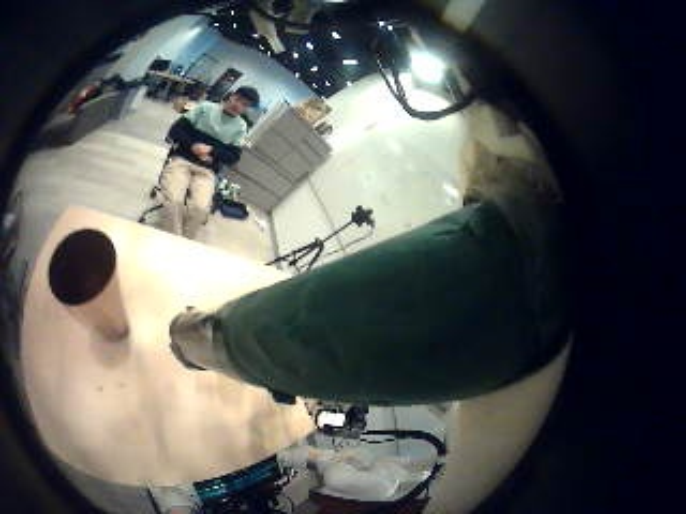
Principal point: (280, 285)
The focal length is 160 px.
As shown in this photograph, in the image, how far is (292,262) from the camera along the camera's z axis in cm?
117.6

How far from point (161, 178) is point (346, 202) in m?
1.57

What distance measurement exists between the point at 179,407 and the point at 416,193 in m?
1.76

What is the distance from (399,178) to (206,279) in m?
1.61

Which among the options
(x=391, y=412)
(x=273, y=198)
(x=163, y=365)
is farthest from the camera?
(x=273, y=198)

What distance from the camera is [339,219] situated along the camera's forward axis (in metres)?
1.46

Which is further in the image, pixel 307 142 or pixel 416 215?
pixel 307 142

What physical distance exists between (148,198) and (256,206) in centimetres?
157.6

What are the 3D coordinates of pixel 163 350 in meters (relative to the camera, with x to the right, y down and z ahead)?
(-0.304, 0.167, 0.334)

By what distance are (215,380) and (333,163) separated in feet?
7.53

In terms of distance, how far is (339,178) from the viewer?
4.991ft

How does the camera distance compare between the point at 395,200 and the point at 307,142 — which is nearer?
the point at 395,200

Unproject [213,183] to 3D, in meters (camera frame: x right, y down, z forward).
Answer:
(-0.490, -0.724, 0.957)

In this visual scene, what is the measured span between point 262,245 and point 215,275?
5.328ft

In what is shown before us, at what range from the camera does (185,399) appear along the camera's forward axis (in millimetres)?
312

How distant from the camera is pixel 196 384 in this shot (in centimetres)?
35.1

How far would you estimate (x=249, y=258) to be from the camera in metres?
1.80

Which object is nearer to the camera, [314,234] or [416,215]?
[416,215]

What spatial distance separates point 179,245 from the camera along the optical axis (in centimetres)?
48.9

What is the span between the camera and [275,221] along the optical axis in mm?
2314

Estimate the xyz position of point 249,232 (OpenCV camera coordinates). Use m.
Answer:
(-0.432, -0.694, 2.014)

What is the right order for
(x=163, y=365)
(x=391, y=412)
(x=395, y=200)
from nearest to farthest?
(x=163, y=365) < (x=391, y=412) < (x=395, y=200)

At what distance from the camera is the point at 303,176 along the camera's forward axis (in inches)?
78.40
